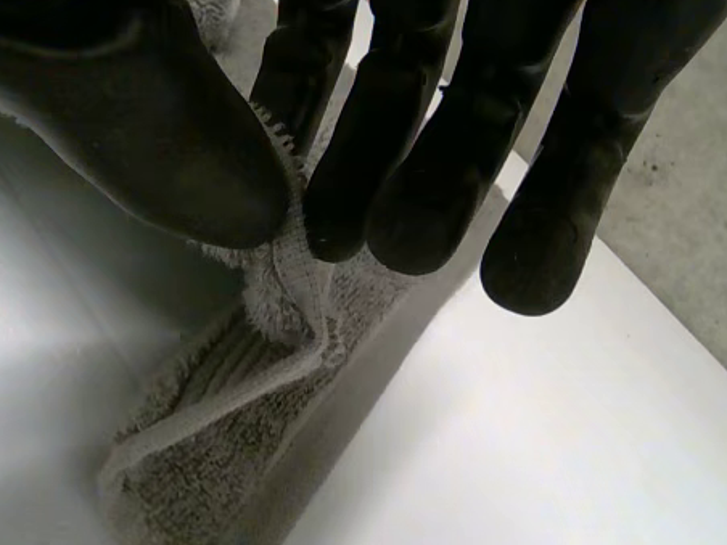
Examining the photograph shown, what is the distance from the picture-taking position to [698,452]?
477 millimetres

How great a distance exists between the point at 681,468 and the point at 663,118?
1.026 feet

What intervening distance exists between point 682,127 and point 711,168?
0.044 metres

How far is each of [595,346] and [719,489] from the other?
0.132 m

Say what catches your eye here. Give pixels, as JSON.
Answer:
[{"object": "towel", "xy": [224, 463]}]

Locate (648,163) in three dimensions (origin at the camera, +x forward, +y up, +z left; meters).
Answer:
(0.601, 0.100, -0.261)

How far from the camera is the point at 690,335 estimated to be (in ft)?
1.937

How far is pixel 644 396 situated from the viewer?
19.10 inches

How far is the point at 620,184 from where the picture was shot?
615mm

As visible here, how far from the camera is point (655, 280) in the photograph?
23.95 inches

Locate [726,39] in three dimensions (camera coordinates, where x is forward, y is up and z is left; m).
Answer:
(0.557, 0.195, -0.303)

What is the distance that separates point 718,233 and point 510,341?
10.50 inches

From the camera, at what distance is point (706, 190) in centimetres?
57.8

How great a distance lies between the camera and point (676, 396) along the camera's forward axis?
1.671 feet

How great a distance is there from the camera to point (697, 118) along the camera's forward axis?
1.887 feet
